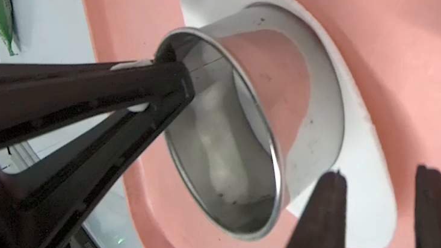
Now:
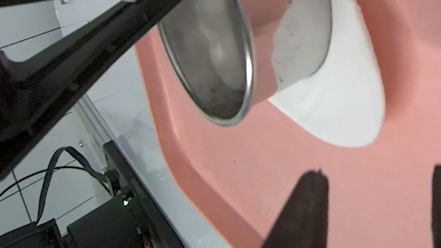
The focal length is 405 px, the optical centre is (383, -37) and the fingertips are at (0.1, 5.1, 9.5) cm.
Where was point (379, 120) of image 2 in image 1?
[392, 228]
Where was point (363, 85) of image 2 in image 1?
[377, 196]
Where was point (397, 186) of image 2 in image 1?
out of view
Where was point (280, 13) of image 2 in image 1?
[297, 130]
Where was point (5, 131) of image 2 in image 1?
out of view
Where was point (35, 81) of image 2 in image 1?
[38, 199]
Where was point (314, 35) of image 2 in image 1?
[329, 147]
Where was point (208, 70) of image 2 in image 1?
[212, 172]
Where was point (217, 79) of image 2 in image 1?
[222, 181]
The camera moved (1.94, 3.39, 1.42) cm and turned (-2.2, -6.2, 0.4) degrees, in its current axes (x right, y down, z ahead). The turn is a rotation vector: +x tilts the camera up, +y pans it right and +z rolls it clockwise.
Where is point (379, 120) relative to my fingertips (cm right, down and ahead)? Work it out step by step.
Match in image 1: (392, 228)
Lens distortion: small, but non-square pixels can throw off triangulation
Estimated depth ≈ 13.3 cm
Right of the camera ≈ -0.1 cm
Down from the camera ≈ 4.8 cm
Offset = (right, down, depth) - fingertips = (-0.1, 4.8, 13.3) - (0.1, 5.1, 9.5) = (-0.2, -0.3, 3.8) cm
Would closing now pinch that exact spot? no
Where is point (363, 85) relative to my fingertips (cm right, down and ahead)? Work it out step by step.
Match in image 1: (377, 196)
Lens distortion: small, but non-square pixels can throw off triangulation
Estimated depth ≈ 13.4 cm
Right of the camera ≈ -0.7 cm
Down from the camera ≈ 3.7 cm
Offset = (right, down, depth) - fingertips = (-0.7, 3.7, 13.4) - (0.1, 5.1, 9.5) = (-0.8, -1.4, 3.9) cm
Would closing now pinch that exact spot? no
